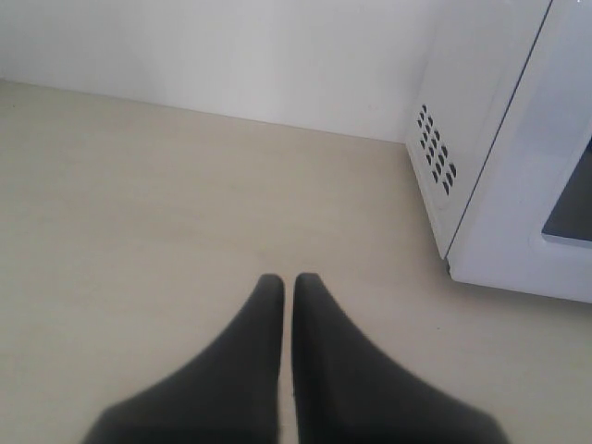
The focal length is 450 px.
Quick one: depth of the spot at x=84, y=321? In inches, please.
13.2 in
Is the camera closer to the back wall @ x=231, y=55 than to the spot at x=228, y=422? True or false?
false
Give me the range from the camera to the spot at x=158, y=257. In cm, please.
40.4 cm
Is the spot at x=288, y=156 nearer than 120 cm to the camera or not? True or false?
true
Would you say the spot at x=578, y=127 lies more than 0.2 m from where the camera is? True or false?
true
